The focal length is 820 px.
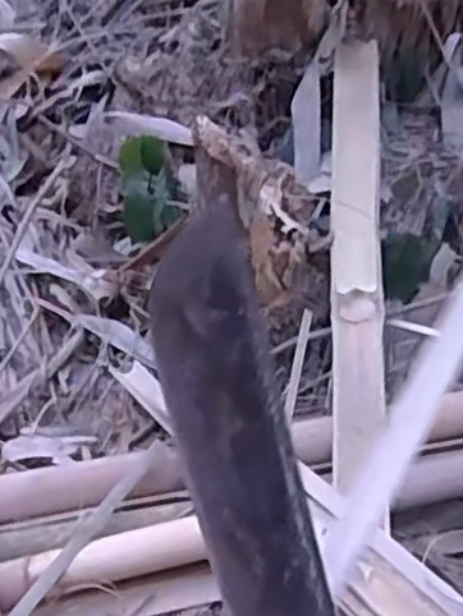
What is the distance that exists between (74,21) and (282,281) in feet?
2.228

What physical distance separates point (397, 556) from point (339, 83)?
598mm

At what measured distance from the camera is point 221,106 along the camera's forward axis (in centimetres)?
107.7

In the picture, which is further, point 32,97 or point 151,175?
point 32,97

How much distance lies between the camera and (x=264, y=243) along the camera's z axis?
0.847 meters

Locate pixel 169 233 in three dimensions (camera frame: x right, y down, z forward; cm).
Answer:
(-7.6, -8.9, 103.2)

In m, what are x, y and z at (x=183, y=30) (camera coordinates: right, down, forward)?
(-0.064, -0.361, 1.152)

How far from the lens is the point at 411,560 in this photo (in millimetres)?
675

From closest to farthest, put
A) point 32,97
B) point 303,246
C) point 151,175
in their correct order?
1. point 303,246
2. point 151,175
3. point 32,97

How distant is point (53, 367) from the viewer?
3.133 feet

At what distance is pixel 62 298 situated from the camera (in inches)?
40.72

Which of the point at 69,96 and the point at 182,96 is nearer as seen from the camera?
the point at 182,96

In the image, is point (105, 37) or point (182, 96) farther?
point (105, 37)

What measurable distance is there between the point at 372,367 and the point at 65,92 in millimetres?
714

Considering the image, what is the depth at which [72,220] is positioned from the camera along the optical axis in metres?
1.114

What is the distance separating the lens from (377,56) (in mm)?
1070

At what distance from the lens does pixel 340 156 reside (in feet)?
3.205

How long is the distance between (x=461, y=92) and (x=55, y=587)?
769mm

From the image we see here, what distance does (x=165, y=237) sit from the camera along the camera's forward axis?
103.6cm

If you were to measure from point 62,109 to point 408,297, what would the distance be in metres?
0.631

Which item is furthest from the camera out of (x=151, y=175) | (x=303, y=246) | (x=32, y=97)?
(x=32, y=97)

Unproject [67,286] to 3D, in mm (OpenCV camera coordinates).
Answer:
(-207, -25, 1050)

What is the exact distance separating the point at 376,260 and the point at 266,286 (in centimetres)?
11.8
